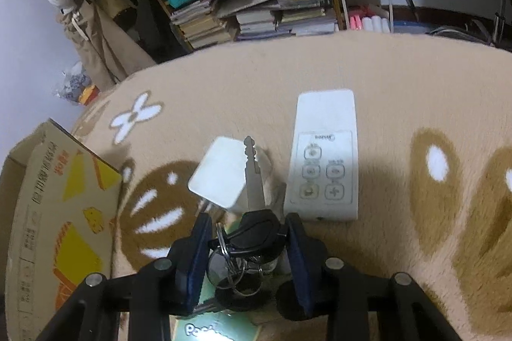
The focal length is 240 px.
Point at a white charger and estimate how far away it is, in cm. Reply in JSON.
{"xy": [223, 178], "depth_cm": 16.3}
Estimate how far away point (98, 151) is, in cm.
29.4
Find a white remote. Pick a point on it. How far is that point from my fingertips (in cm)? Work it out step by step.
Where the fingertips would meet: pixel (249, 224), depth ≈ 12.9 cm
White remote: pixel (326, 157), depth ≈ 15.3 cm
Forward = object depth - fingertip depth = 15.3 - 12.9 = 2.4 cm
Right of the fingertips ≈ 5.3 cm
Down from the fingertips ≈ -3.7 cm
Distance = sqrt(forward^2 + right^2 + down^2) = sqrt(2.4^2 + 5.3^2 + (-3.7)^2) = 6.9 cm
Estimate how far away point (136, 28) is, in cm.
89.9
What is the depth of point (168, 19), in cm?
88.3
